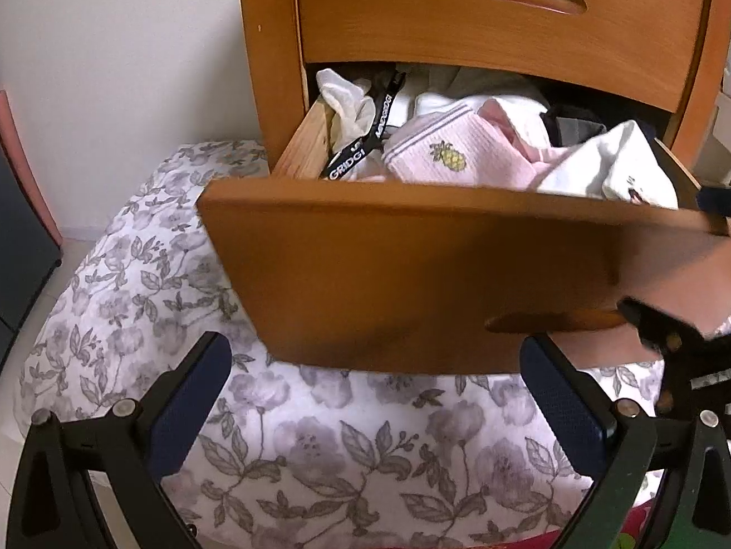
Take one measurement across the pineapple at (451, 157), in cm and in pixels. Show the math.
Physical span ≈ 2.7 cm
Edges: (430, 145), (466, 165)
Span in pixels = √((466 - 430)² + (165 - 145)²) = 41 px
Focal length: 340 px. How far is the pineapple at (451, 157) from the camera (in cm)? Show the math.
Depth = focal length × physical span / span in pixels = 340 × 2.7 / 41 = 22.4 cm
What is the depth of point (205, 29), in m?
0.563
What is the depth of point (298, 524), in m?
0.231
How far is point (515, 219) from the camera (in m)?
0.123
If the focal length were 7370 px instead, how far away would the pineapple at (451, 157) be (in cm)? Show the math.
Depth = focal length × physical span / span in pixels = 7370 × 2.7 / 41 = 485.3 cm
